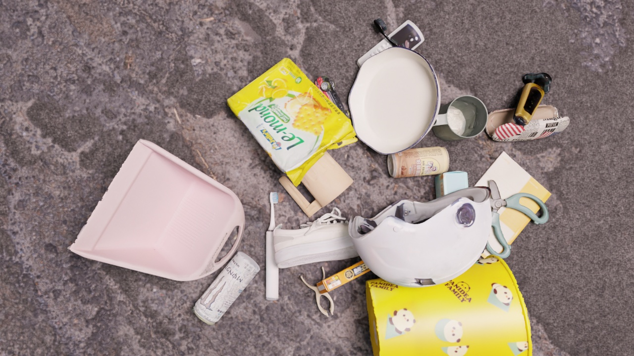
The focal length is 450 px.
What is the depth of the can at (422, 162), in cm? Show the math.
Opposite edges: (387, 165), (449, 159)
Physical size across the view ≈ 12.9 cm
Size in pixels = √((449 − 387)² + (165 − 159)²) = 62 px
Depth = focal length × physical size ÷ size in pixels = 450 × 12.9 ÷ 62 = 93.6 cm
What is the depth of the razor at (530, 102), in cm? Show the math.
Opposite edges: (537, 73), (526, 125)
Physical size across the view ≈ 11.0 cm
Size in pixels = √((537 − 526)² + (125 − 73)²) = 53 px
Depth = focal length × physical size ÷ size in pixels = 450 × 11.0 ÷ 53 = 93.4 cm
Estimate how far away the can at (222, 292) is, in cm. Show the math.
Opposite edges: (251, 258), (200, 319)
Physical size across the view ≈ 16.1 cm
Size in pixels = √((251 − 200)² + (319 − 258)²) = 80 px
Depth = focal length × physical size ÷ size in pixels = 450 × 16.1 ÷ 80 = 90.6 cm
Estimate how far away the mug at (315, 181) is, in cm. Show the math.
Opposite edges: (293, 200), (338, 163)
Physical size across the view ≈ 11.7 cm
Size in pixels = √((338 − 293)² + (200 − 163)²) = 58 px
Depth = focal length × physical size ÷ size in pixels = 450 × 11.7 ÷ 58 = 90.8 cm
